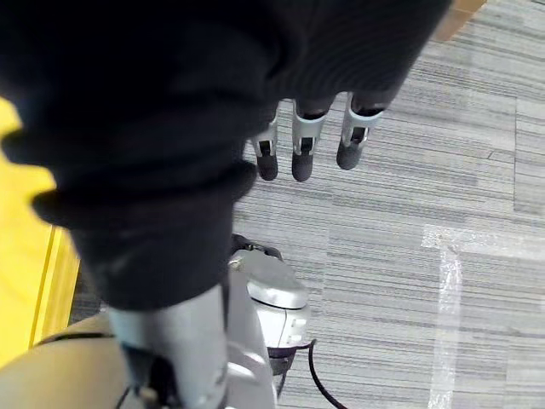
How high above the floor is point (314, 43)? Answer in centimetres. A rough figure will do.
53 cm

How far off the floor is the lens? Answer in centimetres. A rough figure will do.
59 cm

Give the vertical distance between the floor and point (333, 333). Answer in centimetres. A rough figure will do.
0 cm

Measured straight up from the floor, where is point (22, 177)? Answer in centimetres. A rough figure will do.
24 cm

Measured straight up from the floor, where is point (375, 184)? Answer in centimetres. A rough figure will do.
0 cm

